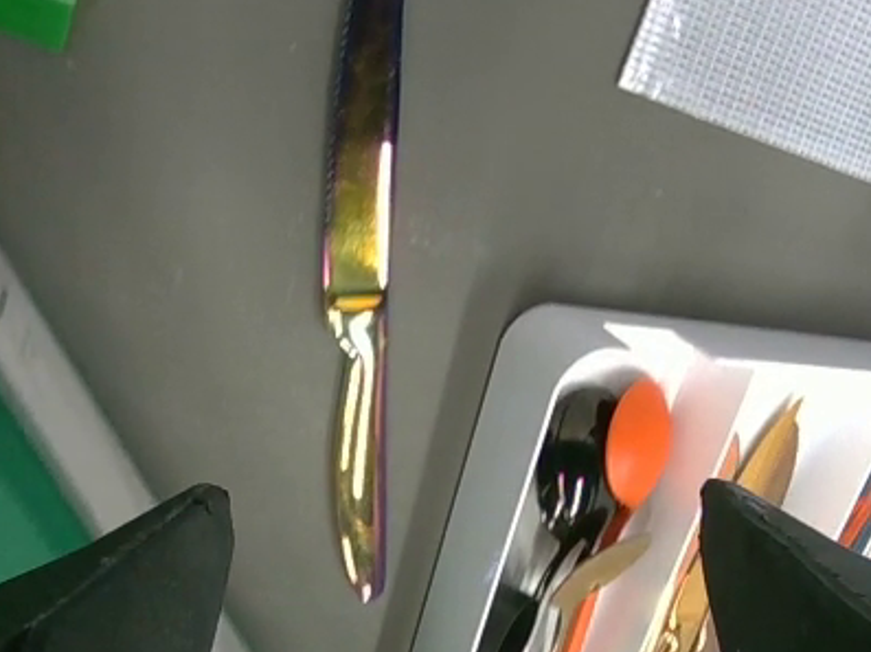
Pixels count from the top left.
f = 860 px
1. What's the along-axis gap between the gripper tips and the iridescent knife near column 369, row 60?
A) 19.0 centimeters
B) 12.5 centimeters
B)
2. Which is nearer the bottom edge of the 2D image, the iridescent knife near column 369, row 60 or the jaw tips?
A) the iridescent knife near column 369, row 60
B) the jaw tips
B)
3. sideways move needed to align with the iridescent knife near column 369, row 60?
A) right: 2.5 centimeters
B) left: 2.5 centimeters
B)
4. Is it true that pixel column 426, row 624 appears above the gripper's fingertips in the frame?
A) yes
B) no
B)
